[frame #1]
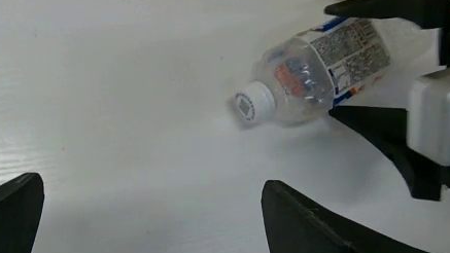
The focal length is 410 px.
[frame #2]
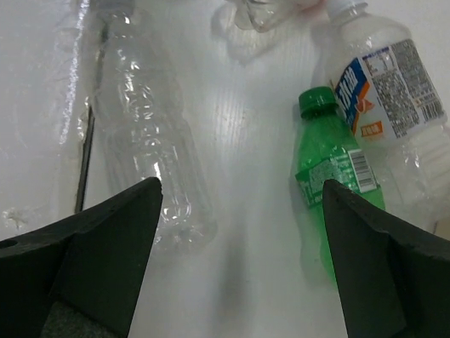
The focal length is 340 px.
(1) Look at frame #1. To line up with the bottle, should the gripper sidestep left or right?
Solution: right
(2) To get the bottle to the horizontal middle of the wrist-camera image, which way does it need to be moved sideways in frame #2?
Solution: right
